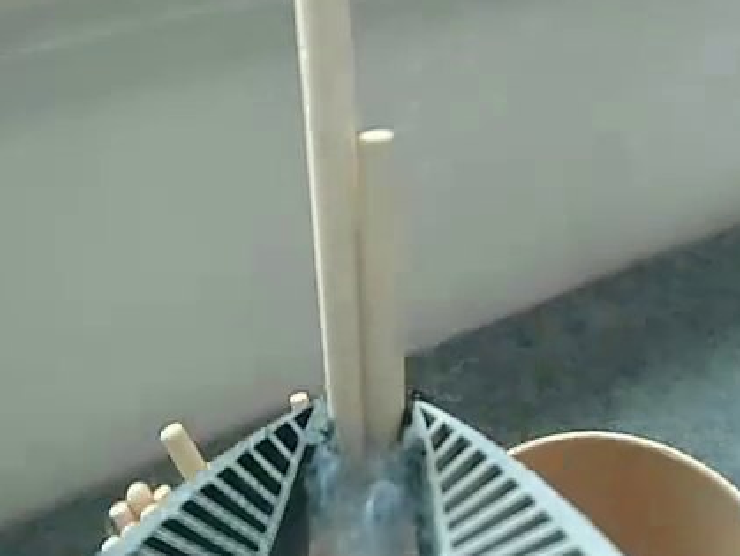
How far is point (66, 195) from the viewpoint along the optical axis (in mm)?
334

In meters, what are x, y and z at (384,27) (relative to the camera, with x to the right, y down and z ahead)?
(0.006, -0.113, 0.361)

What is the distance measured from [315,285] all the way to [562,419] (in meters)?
0.157

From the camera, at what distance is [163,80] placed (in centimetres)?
32.6

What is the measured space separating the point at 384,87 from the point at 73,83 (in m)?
0.141

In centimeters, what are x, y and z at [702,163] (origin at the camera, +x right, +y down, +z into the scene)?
(21.8, -7.5, 52.9)

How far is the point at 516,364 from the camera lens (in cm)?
48.2

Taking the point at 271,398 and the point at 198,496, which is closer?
the point at 198,496

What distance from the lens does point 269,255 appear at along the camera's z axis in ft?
1.320

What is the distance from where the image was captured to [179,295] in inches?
15.32

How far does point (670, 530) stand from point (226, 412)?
0.301 metres

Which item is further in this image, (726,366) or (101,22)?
(726,366)

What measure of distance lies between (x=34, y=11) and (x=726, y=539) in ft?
0.822

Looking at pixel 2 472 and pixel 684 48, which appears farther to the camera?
pixel 684 48

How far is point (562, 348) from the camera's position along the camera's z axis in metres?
0.491

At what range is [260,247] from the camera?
39.7cm

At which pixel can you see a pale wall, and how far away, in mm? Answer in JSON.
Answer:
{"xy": [67, 214], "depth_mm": 339}

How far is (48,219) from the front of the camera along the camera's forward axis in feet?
1.101

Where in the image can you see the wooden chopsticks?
(327, 177)
